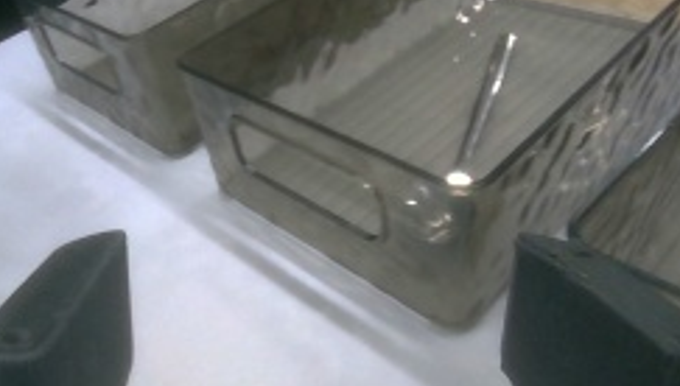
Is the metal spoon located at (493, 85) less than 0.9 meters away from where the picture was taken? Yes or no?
yes
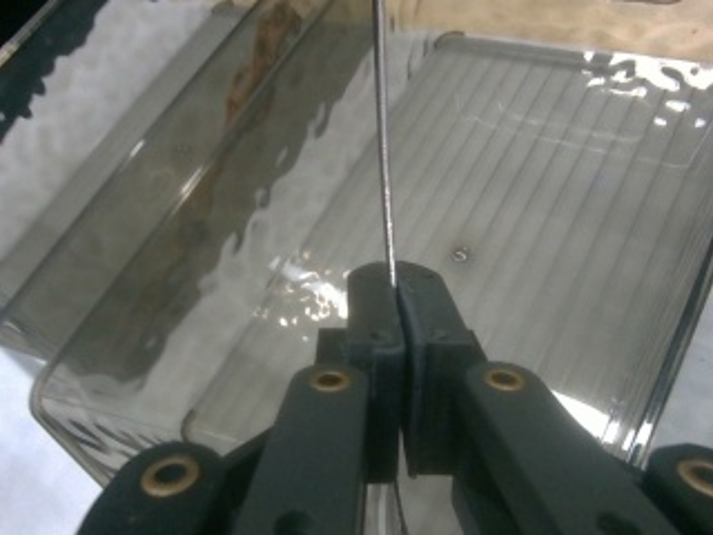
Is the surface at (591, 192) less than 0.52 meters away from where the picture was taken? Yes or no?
yes
